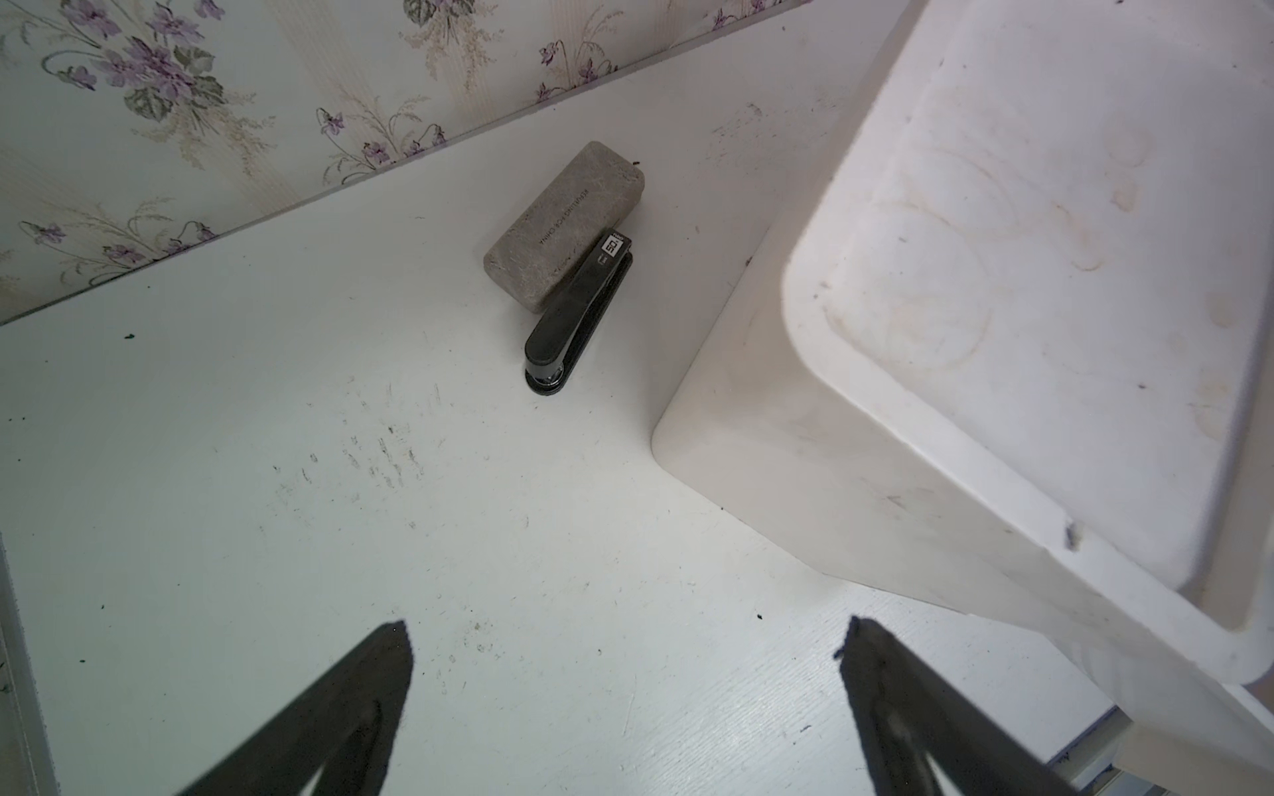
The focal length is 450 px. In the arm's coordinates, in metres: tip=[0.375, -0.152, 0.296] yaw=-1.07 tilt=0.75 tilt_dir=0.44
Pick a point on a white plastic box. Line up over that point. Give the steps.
White plastic box: at (975, 399)
Going straight down, the gripper lands at: (613, 558)
Offset right in the image ≈ 0.102 m
Offset up in the image ≈ 0.056 m
Image right, in the arm's axes = (cos(yaw), sin(yaw)) = (cos(-1.07), sin(-1.07)) = (0.480, -0.877)
Image up, in the arm's axes = (-sin(yaw), cos(yaw)) = (0.877, 0.480)
Move = offset right × image right + offset up × image up = 0.102 × (0.480, -0.877) + 0.056 × (0.877, 0.480) = (0.098, -0.063) m
Goal = tip + move = (0.375, -0.152) + (0.098, -0.063) = (0.473, -0.215) m
Length of the move = √(0.098² + (-0.063)²) = 0.117 m
Lined up before the move (within 0.02 m)? 0.117 ≥ 0.02, so no
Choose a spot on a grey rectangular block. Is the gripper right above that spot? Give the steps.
Grey rectangular block: at (590, 194)
Going straight down, the gripper lands at: (613, 558)
Offset right in the image ≈ -0.022 m
Offset up in the image ≈ 0.298 m
Image right, in the arm's axes = (cos(yaw), sin(yaw)) = (cos(-1.07), sin(-1.07)) = (0.480, -0.877)
Image up, in the arm's axes = (-sin(yaw), cos(yaw)) = (0.877, 0.480)
Move = offset right × image right + offset up × image up = -0.022 × (0.480, -0.877) + 0.298 × (0.877, 0.480) = (0.251, 0.162) m
Goal = tip + move = (0.375, -0.152) + (0.251, 0.162) = (0.626, 0.010) m
Length of the move = √(0.251² + 0.162²) = 0.299 m
Lined up (within 0.02 m)? 0.299 ≥ 0.02, so no
